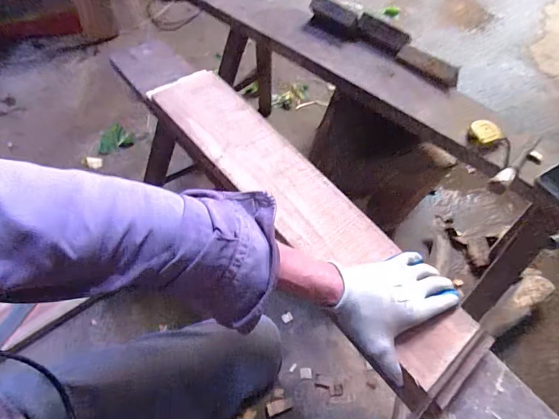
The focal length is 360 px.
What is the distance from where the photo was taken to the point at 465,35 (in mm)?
1952

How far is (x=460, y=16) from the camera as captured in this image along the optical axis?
6.767 feet

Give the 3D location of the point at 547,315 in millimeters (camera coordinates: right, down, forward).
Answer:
(745, 295, 1039)

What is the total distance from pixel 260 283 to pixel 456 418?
29.9 cm

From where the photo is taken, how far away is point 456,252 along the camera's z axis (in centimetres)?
114.1

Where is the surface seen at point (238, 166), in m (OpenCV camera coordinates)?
(-0.067, -0.069, 0.589)

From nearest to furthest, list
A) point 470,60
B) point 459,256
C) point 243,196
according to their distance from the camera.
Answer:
point 243,196
point 459,256
point 470,60

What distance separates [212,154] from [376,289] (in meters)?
0.34

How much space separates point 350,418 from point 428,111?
69.8 cm

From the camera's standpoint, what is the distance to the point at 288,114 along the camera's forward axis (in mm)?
1414

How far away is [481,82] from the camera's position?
1655mm

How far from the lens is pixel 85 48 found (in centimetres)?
149.7

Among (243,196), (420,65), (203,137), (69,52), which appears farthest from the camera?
(69,52)

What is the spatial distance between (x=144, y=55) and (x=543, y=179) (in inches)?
33.18

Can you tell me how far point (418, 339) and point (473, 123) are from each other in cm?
47.1

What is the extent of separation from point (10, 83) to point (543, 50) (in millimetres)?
2468

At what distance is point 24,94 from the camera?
1.34m

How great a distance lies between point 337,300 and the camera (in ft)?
1.34

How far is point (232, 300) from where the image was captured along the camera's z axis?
35.6 centimetres

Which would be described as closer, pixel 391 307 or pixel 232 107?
pixel 391 307

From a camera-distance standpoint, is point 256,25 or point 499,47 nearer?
point 256,25

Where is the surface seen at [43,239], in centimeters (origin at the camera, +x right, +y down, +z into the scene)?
(-15.8, 2.0, 23.8)
